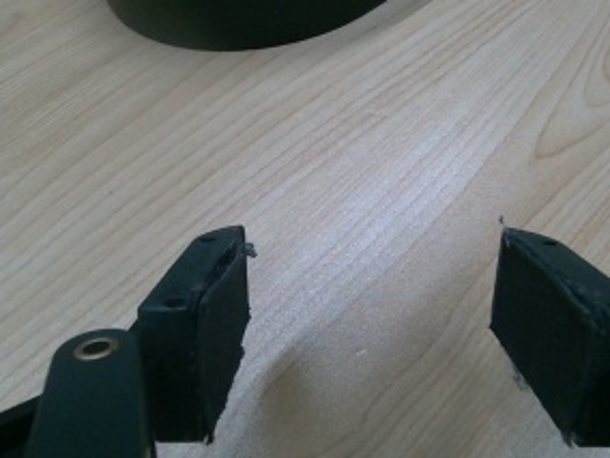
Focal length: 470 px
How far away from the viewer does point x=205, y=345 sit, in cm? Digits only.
7.4
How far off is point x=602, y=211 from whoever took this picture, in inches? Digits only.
5.1
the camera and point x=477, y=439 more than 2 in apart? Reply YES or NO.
YES
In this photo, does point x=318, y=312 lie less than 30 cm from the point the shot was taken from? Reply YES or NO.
YES
